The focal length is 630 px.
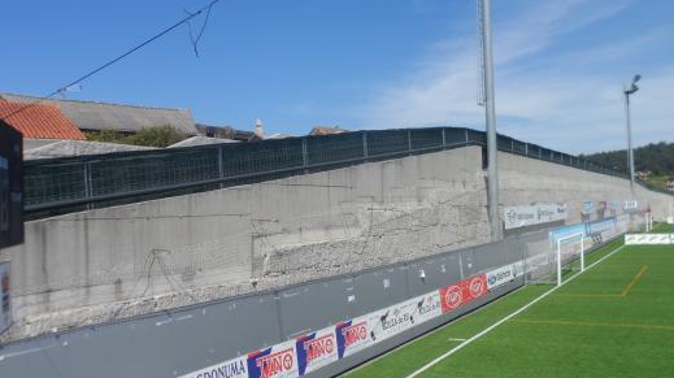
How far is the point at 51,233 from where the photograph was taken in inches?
396

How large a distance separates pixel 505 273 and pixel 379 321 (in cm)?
975

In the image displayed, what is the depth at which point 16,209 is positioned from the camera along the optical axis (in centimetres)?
638

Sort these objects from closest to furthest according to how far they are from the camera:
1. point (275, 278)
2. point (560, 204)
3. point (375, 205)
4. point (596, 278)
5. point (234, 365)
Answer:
1. point (234, 365)
2. point (275, 278)
3. point (375, 205)
4. point (596, 278)
5. point (560, 204)

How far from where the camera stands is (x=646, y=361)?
12.4 m

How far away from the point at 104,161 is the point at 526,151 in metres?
28.4

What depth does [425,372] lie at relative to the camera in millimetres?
12034

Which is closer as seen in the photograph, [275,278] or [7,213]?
[7,213]

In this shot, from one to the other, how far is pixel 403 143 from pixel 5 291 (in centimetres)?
1658

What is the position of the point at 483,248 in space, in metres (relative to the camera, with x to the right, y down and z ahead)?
(4.76, 1.94, 20.37)

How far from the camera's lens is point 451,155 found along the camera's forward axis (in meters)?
24.9

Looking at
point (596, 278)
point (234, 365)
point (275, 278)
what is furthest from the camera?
point (596, 278)

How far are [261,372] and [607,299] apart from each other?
14224 millimetres

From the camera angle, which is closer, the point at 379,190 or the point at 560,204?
the point at 379,190

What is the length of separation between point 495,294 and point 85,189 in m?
14.4

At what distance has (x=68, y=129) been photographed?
26.3 meters

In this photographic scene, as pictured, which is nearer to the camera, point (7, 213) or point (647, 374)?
point (7, 213)

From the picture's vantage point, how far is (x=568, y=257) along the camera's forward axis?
32185mm

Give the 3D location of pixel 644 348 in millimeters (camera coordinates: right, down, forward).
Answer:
(6626, 3439, 13516)

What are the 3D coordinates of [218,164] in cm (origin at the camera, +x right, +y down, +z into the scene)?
(-259, -54, 1376)

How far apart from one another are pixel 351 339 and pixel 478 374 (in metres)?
2.55

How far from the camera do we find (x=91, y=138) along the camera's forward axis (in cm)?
2969

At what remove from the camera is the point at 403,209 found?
20.6 metres
